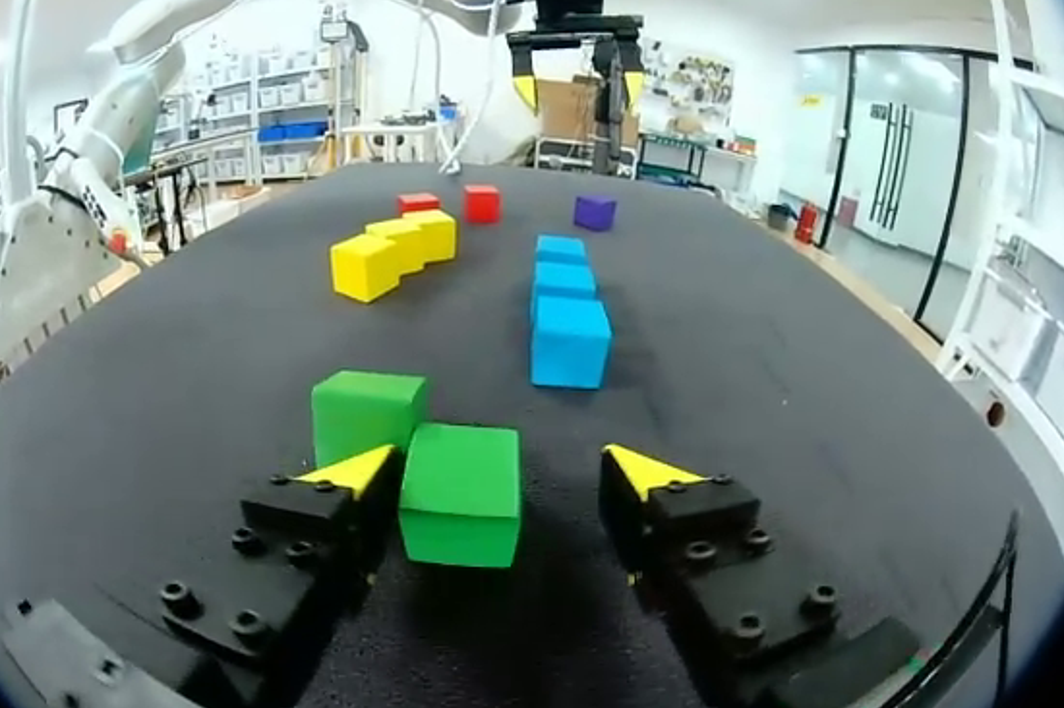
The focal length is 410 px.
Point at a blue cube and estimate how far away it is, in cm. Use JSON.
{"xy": [569, 353], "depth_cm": 16.8}
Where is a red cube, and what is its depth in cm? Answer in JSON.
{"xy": [478, 194], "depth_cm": 37.6}
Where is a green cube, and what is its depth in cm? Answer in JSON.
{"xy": [461, 469], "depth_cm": 9.6}
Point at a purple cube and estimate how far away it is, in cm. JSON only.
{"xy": [594, 211], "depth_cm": 38.7}
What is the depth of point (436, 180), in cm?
54.7
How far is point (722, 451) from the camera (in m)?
0.143
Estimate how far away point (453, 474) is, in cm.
9.4
